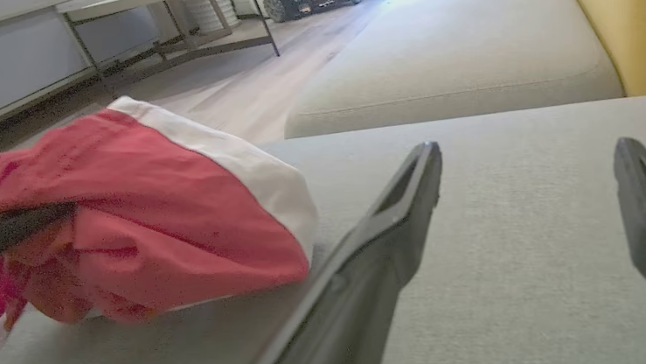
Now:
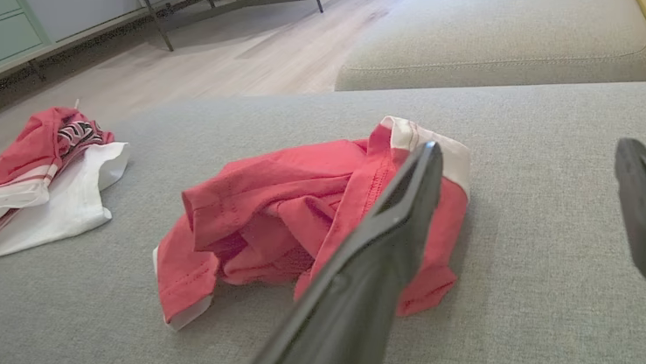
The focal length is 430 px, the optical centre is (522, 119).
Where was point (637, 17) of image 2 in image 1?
[588, 36]
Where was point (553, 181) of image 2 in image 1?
[500, 217]
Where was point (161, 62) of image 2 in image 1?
hidden
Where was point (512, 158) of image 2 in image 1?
[457, 197]
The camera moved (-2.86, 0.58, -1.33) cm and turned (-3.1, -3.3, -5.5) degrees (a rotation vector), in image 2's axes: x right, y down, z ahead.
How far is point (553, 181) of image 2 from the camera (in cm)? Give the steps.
Same point in image 1: (500, 217)
Lens distortion: small
Corrected for the turn = (500, 217) rotated by (3.1, 3.3, 5.5) degrees = (517, 191)
Parallax in x = 517 - 553 = -36 px
Pixels from centre = 517 - 522 = -5 px
Depth = (focal length · move right - pixels from centre · move ahead) / parallax = (430 · (-2.86) - (-5) · (-1.33)) / (-36) = (-1229.8 - 6.65) / (-36) = -1236.45 / (-36) = 34.3 cm
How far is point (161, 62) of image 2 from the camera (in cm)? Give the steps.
Same point in image 1: hidden, so can't triangulate
Depth ≈ 189.0 cm
